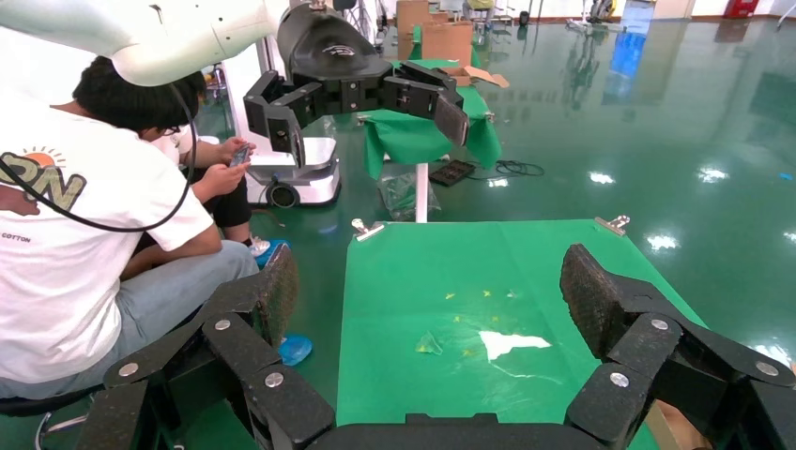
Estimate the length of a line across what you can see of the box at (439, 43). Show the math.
Actual size ≈ 32.9 cm
Endpoints: (421, 43), (471, 43)
Size in the image = 471 - 421 = 50 px
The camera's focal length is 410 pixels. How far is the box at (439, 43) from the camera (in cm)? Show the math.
Distance from the camera = focal length * actual size / size in the image = 410 * 32.9 / 50 = 269.8 cm
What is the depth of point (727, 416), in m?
0.089
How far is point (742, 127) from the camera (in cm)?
299.4
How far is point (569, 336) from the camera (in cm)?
64.2
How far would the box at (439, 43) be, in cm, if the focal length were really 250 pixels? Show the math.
Distance from the camera = focal length * actual size / size in the image = 250 * 32.9 / 50 = 164.5 cm
